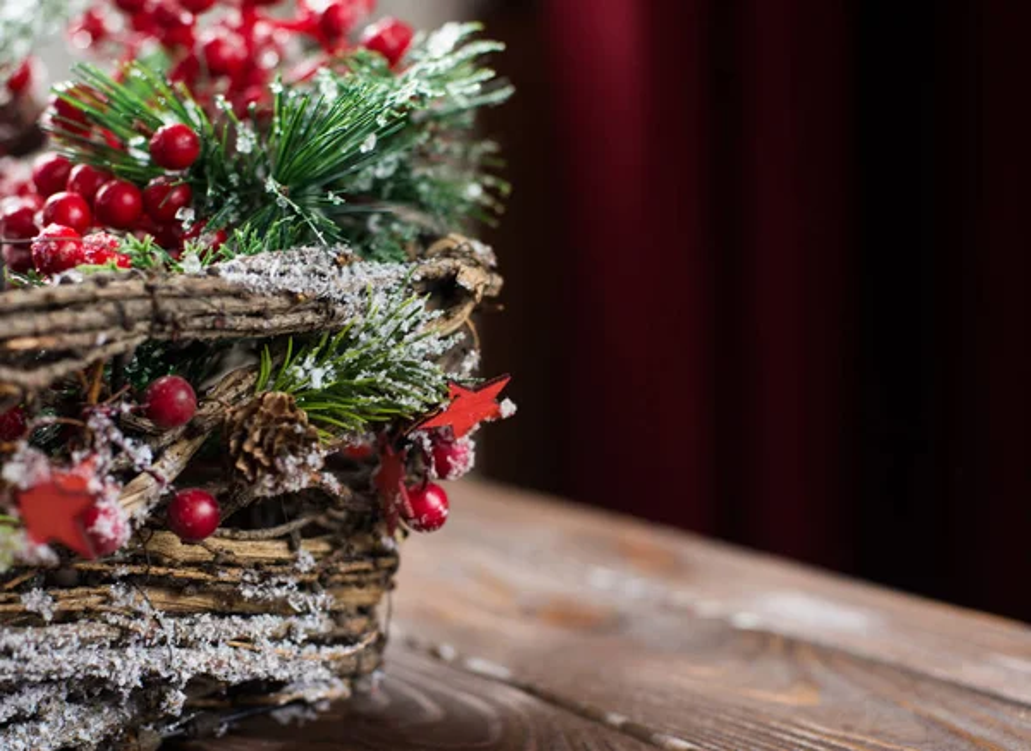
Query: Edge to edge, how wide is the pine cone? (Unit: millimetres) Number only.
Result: 24
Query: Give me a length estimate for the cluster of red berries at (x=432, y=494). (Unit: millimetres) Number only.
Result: 26
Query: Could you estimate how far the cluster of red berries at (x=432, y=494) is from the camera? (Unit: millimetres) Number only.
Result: 405
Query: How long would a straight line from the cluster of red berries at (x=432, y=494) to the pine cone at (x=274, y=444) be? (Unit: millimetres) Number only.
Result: 57
